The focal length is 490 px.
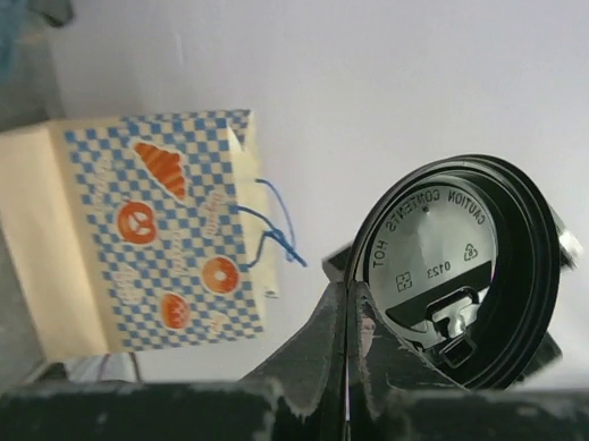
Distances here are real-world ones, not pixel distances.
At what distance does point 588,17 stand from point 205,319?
0.68 m

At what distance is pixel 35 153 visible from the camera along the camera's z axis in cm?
56.4

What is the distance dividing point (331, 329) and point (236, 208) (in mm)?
464

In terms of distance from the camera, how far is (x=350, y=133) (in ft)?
2.48

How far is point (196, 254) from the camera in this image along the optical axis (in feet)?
1.90

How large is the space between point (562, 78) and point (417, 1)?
0.25 m

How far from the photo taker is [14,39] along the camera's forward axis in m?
0.60

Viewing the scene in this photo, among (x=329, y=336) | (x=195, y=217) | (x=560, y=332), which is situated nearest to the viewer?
(x=329, y=336)

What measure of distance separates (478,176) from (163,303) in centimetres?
50.5

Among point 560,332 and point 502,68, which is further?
point 560,332

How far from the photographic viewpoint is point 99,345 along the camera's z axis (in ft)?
2.09

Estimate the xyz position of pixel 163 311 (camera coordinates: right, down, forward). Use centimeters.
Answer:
(-15.5, 10.9, 61.2)

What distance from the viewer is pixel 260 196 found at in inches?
25.66

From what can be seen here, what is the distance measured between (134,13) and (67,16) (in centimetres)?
9.2

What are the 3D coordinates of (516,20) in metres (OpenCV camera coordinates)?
(0.325, -0.293, 0.683)

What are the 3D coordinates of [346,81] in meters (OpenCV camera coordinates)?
(0.080, -0.209, 0.734)

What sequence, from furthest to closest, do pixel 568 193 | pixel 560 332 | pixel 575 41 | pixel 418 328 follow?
pixel 560 332 → pixel 568 193 → pixel 575 41 → pixel 418 328

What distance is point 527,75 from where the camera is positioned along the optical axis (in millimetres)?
704

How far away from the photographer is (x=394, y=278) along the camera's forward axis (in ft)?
0.56

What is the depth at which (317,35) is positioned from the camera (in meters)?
0.72

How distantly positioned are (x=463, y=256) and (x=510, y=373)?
4.7cm

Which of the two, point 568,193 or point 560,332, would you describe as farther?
point 560,332
